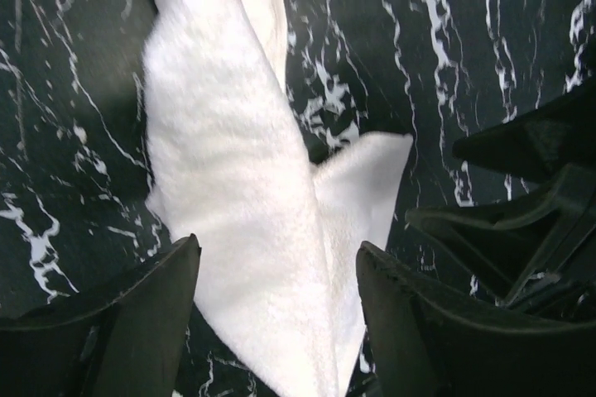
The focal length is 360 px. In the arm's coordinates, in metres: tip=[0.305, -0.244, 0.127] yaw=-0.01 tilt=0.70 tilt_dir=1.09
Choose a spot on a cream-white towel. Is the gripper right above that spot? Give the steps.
Cream-white towel: at (225, 165)
Going straight down, the gripper lands at: (235, 204)
Offset right in the image ≈ -0.006 m
Offset up in the image ≈ 0.025 m
Image right, in the arm's axes = (cos(yaw), sin(yaw)) = (cos(-0.01), sin(-0.01)) = (1.000, -0.010)
Image up, in the arm's axes = (-sin(yaw), cos(yaw)) = (0.010, 1.000)
Move = offset right × image right + offset up × image up = -0.006 × (1.000, -0.010) + 0.025 × (0.010, 1.000) = (-0.006, 0.025) m
Target = tip + move = (0.305, -0.244) + (-0.006, 0.025) = (0.299, -0.219) m
Length of the move = √((-0.006)² + 0.025²) = 0.026 m
Lined up (within 0.02 m)? 0.026 ≥ 0.02, so no
